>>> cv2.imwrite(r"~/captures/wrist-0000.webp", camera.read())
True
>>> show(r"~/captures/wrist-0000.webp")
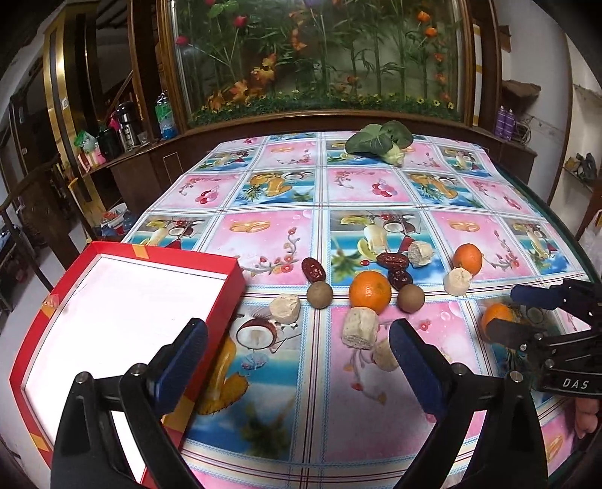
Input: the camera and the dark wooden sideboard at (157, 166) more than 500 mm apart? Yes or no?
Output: yes
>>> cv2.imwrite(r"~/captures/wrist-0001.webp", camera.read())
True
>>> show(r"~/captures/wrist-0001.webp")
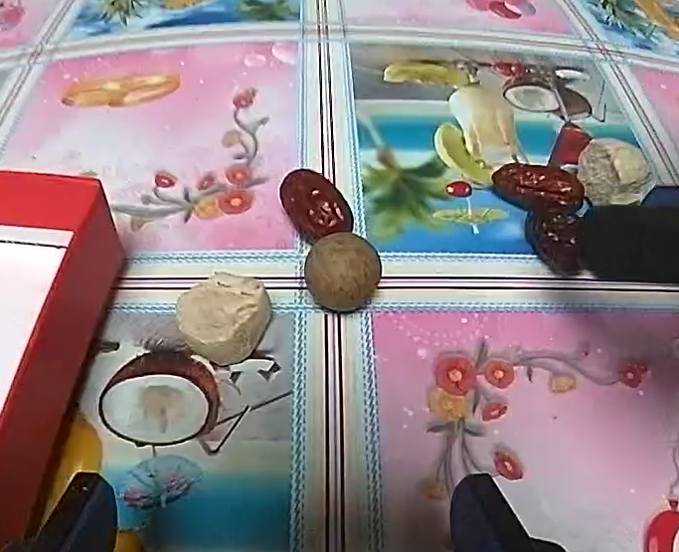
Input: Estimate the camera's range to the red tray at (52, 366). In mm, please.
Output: 137 mm
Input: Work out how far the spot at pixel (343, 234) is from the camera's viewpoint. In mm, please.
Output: 173 mm
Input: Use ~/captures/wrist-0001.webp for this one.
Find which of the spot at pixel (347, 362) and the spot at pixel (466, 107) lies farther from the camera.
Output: the spot at pixel (466, 107)
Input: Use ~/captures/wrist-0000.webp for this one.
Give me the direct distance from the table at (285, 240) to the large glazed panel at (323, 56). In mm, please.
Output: 1179 mm
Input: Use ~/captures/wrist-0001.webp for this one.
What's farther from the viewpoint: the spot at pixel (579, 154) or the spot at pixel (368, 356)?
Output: the spot at pixel (579, 154)
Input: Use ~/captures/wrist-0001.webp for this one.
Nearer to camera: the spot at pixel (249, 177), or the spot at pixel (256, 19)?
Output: the spot at pixel (249, 177)
